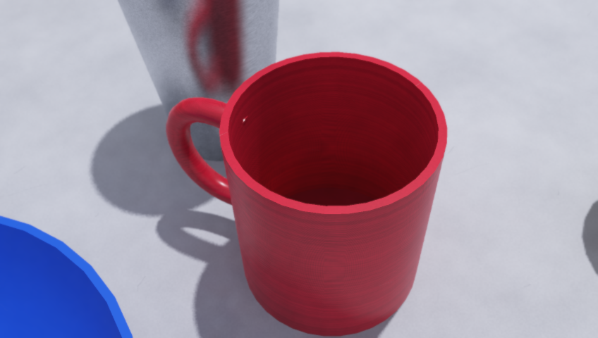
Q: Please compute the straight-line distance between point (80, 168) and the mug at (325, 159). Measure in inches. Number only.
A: 5.1
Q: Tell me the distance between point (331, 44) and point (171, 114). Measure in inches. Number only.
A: 6.2
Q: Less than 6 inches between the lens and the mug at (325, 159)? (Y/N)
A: N
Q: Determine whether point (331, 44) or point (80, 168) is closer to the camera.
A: point (80, 168)
